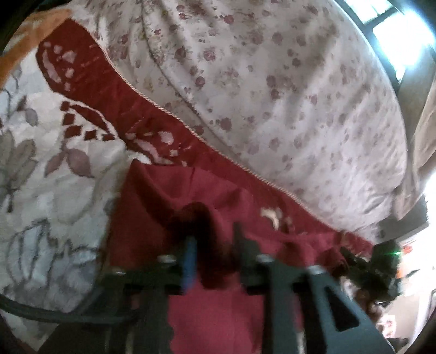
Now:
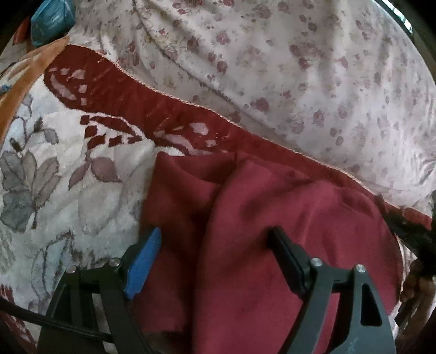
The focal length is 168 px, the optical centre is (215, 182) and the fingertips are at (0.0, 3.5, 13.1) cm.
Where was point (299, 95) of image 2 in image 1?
[261, 121]
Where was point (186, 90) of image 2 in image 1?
[162, 95]
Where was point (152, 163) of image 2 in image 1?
[124, 165]
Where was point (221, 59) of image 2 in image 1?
[201, 75]
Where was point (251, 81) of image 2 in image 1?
[221, 101]
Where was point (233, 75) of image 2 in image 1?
[208, 92]
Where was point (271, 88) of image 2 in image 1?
[238, 110]
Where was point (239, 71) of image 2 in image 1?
[214, 90]
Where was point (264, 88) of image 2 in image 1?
[231, 110]
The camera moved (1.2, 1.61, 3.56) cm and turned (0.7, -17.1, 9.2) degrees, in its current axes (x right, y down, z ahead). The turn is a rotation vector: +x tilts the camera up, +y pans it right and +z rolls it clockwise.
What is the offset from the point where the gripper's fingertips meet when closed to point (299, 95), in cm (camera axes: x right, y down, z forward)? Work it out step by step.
Same point in image 1: (261, 121)
Lens distortion: too large to triangulate
Depth by eye ≈ 23.9 cm
Right of the camera ≈ 14.7 cm
Down from the camera ≈ -15.4 cm
Offset = (right, down, depth) − fingertips = (14.7, -15.4, 23.9) − (0.0, 3.5, 13.1) = (14.7, -18.9, 10.8) cm
Is that point where the fingertips would close? no
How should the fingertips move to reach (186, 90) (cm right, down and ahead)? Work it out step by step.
Same point in image 1: (162, 95)
Lens distortion: too large to triangulate
Depth by eye ≈ 26.6 cm
Right of the camera ≈ -5.2 cm
Down from the camera ≈ -16.6 cm
Offset = (right, down, depth) − fingertips = (-5.2, -16.6, 26.6) − (0.0, 3.5, 13.1) = (-5.2, -20.1, 13.5) cm
Is that point where the fingertips would close? no
